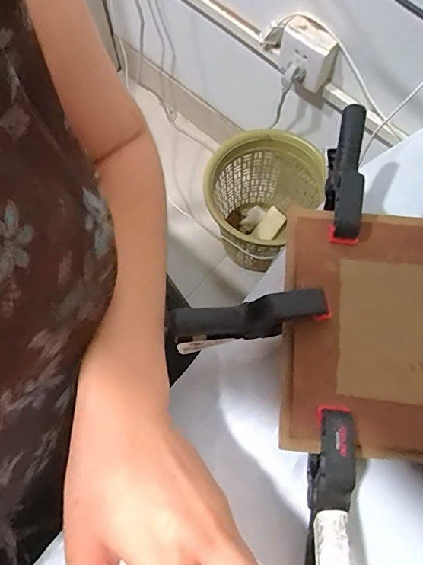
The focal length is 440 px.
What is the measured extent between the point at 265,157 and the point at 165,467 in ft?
2.879

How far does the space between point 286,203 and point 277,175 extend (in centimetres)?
9.9

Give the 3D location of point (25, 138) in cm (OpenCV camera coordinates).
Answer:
(-8.4, -6.5, 19.7)

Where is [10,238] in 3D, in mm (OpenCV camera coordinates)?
(-89, -19, 193)

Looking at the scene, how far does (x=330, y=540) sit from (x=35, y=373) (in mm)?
187

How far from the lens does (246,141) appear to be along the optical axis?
90.7 cm

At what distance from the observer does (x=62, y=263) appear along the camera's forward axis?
0.218m

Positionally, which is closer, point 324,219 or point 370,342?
point 370,342

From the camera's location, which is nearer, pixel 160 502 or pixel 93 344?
pixel 160 502

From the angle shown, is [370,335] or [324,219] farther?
[324,219]

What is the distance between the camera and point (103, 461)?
8.98 inches

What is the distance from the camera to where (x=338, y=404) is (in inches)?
11.24

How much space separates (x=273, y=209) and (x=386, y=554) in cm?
93.8

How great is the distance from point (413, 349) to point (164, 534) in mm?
196

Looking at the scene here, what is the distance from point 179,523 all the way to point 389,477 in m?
0.176

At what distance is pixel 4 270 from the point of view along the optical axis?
0.195 meters

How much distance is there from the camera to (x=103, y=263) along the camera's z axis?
249 mm

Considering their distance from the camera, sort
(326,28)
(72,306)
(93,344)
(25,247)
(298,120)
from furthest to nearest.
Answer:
(298,120) → (326,28) → (93,344) → (72,306) → (25,247)

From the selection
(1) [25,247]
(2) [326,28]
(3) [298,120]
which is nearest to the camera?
(1) [25,247]

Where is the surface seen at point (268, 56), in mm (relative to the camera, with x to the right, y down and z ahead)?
(108, -426, 824)

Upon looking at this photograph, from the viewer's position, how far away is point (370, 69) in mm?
711

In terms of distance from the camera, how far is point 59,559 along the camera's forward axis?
327mm

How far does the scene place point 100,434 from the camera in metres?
0.236
